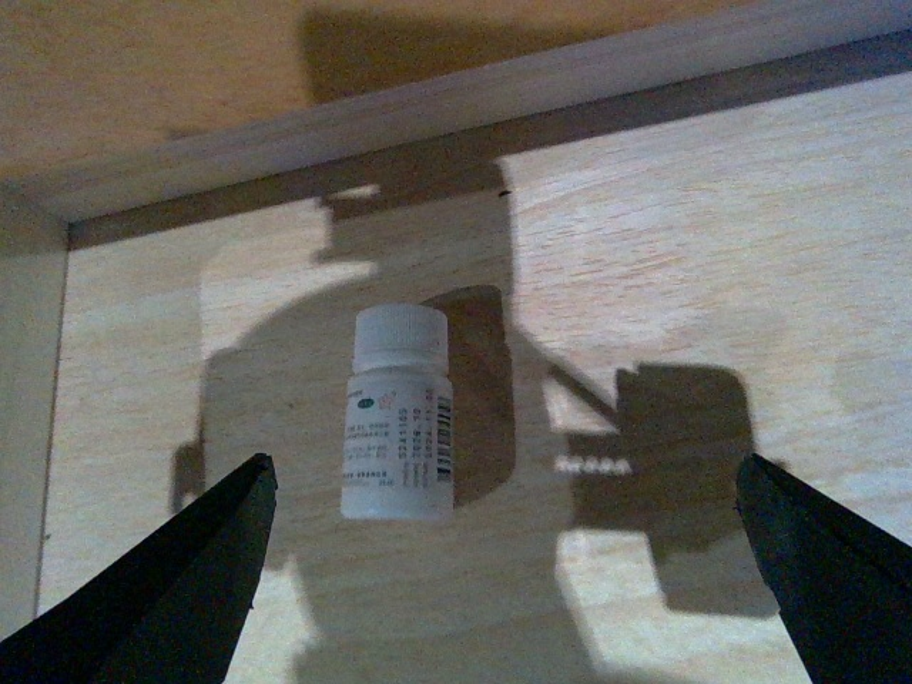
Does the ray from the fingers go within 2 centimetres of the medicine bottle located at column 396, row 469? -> no
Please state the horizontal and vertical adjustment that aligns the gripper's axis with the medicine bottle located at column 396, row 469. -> 2.3 centimetres to the left, then 3.0 centimetres down
